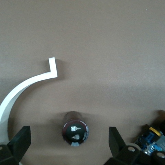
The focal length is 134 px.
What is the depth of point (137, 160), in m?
0.10
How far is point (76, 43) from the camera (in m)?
0.19
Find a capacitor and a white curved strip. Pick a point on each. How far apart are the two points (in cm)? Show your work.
Capacitor: at (75, 132), depth ≈ 14.7 cm
White curved strip: at (12, 99), depth ≈ 16.2 cm
Difference across the image ≈ 8.5 cm
Depth difference = 16.2 − 14.7 = 1.5 cm
Straight-line distance = √(difference across the image² + depth difference²) = √(8.5² + 1.5²) = 8.6 cm
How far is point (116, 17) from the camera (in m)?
0.20
